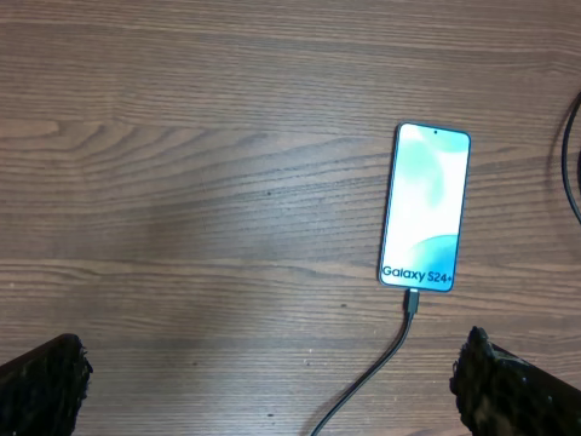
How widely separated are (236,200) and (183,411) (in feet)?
0.66

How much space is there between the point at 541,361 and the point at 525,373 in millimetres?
414

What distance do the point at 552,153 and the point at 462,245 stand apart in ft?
0.46

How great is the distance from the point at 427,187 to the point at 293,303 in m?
0.17

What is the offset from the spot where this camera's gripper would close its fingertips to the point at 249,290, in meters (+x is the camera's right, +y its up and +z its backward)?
(-0.034, -0.034, -0.274)

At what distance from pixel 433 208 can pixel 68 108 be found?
0.36 m

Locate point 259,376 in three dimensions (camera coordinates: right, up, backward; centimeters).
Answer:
(-2.9, -14.9, -36.9)

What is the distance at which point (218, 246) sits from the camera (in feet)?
1.20

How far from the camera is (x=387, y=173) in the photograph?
1.280 feet

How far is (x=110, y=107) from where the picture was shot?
0.35 m

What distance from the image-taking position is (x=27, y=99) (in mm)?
345

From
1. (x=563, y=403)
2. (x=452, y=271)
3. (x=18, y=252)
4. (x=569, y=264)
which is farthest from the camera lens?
(x=569, y=264)

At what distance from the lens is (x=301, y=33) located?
38.1 cm

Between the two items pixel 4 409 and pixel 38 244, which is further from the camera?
pixel 38 244

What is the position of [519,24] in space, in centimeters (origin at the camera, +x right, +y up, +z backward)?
(23.9, 20.1, -41.3)

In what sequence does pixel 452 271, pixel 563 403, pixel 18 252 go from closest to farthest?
pixel 563 403
pixel 18 252
pixel 452 271

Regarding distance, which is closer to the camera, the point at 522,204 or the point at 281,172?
the point at 281,172

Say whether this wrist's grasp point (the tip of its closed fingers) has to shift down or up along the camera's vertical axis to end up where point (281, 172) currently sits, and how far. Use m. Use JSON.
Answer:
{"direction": "up", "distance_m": 0.077}

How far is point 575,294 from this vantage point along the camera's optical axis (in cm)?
41.7

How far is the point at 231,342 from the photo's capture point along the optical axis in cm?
36.6

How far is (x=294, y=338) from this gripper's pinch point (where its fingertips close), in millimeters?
291

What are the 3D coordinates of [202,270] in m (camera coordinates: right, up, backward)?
(-0.082, -0.049, -0.364)

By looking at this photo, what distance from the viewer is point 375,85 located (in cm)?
39.0

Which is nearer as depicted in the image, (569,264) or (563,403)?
(563,403)

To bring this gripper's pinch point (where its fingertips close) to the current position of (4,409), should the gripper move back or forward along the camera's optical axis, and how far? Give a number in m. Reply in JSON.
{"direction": "back", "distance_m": 0.028}

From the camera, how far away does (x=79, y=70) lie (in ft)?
1.15

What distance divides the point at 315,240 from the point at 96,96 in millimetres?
243
